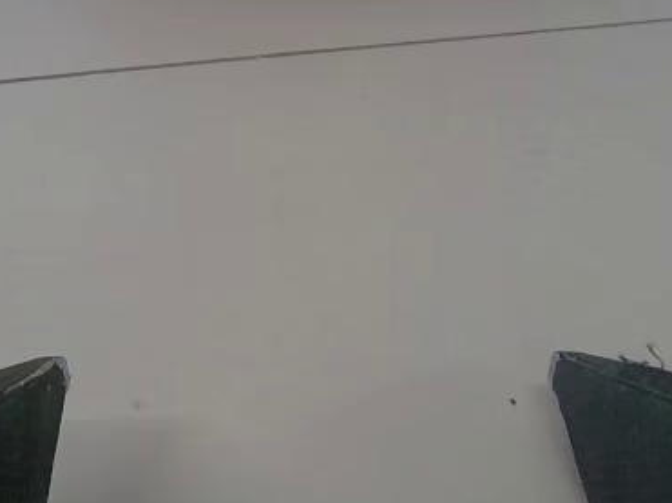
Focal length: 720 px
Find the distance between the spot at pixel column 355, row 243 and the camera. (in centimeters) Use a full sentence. Seen from the camera, the spot at pixel column 355, row 243 lies at a depth of 15.0 cm.
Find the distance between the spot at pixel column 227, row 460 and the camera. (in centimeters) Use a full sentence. Seen from the camera, the spot at pixel column 227, row 460 lies at a depth of 10.6 cm.
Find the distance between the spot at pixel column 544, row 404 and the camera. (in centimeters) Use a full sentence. Seen from the camera, the spot at pixel column 544, row 404 lies at a depth of 11.4 cm.
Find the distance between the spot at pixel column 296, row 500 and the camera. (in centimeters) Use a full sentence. Seen from the camera, the spot at pixel column 296, row 500 lies at a depth of 10.1 cm.
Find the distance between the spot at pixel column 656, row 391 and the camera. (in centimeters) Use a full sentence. Seen from the camera, the spot at pixel column 656, row 391 lies at a depth of 8.1 cm.
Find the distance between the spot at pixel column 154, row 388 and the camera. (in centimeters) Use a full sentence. Seen from the camera, the spot at pixel column 154, row 388 lies at a depth of 11.8 cm.
